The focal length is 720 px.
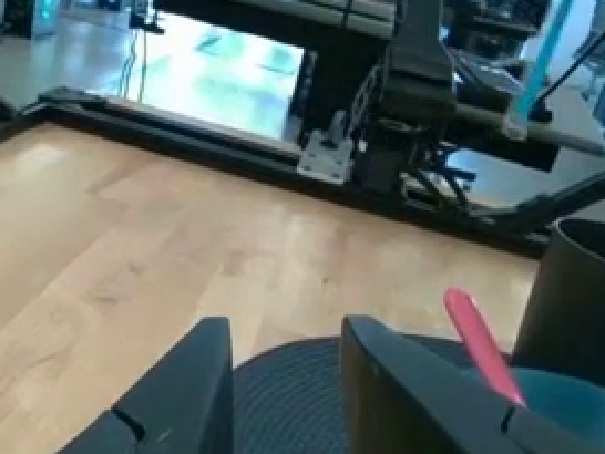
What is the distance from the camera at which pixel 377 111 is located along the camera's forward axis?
739 mm

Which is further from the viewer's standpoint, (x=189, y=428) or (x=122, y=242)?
(x=122, y=242)

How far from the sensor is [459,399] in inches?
3.13

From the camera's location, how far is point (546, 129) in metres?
1.099

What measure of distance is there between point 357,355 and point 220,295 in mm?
429

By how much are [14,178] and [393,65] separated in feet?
1.265

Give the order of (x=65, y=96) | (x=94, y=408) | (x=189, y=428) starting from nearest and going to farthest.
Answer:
1. (x=189, y=428)
2. (x=94, y=408)
3. (x=65, y=96)

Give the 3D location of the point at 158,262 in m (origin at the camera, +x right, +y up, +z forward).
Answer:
(-0.111, -0.027, 0.543)

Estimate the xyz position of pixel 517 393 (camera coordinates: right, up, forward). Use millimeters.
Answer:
(100, -79, 356)

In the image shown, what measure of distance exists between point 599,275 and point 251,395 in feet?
0.643

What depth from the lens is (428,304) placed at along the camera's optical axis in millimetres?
601

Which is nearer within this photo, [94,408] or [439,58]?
[94,408]

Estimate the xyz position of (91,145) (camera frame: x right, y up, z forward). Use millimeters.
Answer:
(-229, 89, 756)

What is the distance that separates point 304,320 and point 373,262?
0.146 m

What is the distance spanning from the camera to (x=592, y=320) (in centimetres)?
38.5

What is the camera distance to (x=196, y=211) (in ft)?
2.151

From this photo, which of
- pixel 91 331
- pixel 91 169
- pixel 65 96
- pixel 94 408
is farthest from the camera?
pixel 65 96

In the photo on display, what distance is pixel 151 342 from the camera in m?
0.443

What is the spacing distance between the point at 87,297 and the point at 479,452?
0.436 metres

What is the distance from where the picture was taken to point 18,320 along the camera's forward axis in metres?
0.428

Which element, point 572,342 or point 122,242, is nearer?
point 572,342

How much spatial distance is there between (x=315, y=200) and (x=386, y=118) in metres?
0.111

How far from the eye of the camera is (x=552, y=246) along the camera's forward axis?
398 mm
